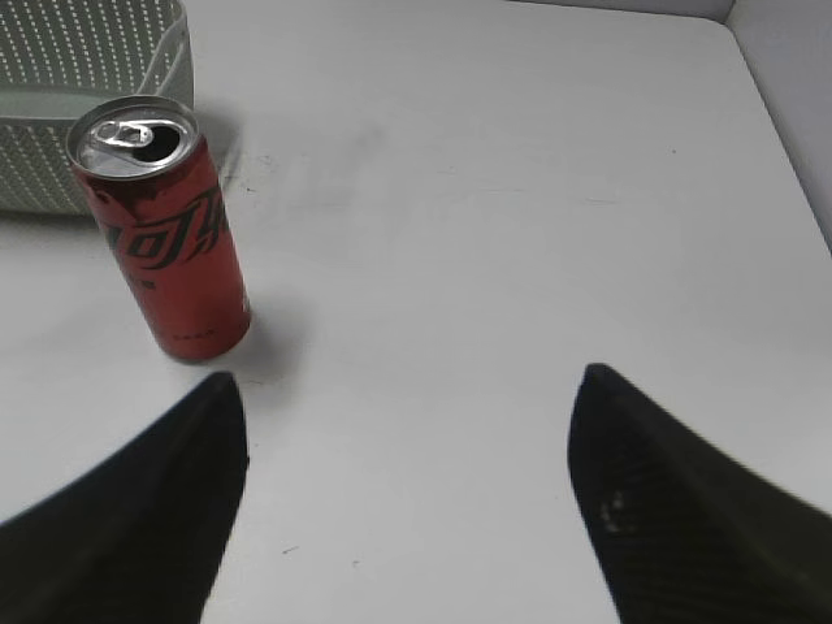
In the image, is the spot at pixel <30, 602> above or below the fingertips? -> below
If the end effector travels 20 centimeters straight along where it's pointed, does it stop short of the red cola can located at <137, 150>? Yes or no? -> no
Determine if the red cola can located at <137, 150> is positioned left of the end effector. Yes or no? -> yes
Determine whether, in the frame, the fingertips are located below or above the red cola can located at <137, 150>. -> below
